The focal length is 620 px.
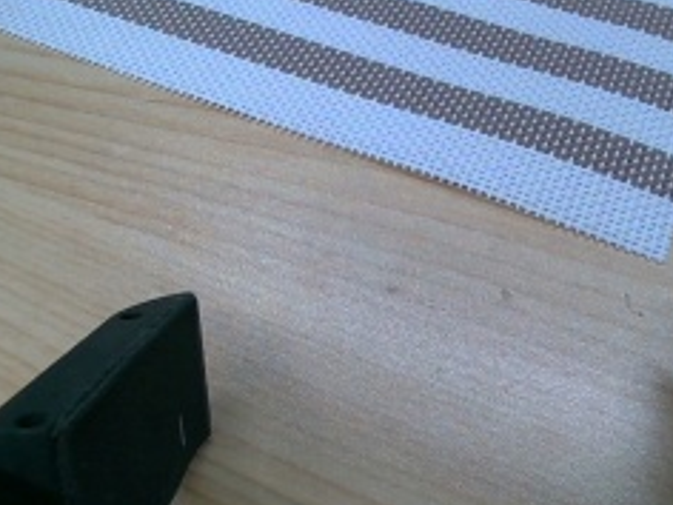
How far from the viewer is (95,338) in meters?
0.07

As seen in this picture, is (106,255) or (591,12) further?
(591,12)

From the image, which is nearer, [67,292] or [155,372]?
[155,372]

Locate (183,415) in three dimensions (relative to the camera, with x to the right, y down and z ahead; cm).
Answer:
(-1.9, 2.1, 8.1)

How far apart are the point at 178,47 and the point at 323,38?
3.3 centimetres

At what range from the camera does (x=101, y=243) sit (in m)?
0.12

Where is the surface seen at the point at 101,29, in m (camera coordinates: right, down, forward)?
(-0.054, -0.052, 0.155)

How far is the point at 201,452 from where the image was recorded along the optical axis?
10.0 cm

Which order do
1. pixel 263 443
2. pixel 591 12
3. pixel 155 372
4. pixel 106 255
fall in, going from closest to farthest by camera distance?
pixel 155 372 → pixel 263 443 → pixel 106 255 → pixel 591 12

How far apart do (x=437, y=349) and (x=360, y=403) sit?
0.64 inches

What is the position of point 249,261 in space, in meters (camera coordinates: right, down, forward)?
(-0.016, 0.002, 0.118)

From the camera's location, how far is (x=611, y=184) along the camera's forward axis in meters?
0.12

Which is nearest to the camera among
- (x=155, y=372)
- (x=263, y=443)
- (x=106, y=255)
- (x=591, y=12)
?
(x=155, y=372)

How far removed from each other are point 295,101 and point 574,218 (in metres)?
0.06

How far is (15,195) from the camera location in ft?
0.43

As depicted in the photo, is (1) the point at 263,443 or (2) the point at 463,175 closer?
(1) the point at 263,443

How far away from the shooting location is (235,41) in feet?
0.49

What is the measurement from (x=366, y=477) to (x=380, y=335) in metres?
0.02

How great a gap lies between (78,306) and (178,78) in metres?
0.06

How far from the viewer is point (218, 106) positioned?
0.14 meters

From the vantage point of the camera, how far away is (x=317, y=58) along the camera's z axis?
5.66 inches

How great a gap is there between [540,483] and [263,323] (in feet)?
0.18

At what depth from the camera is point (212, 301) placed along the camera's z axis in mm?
114
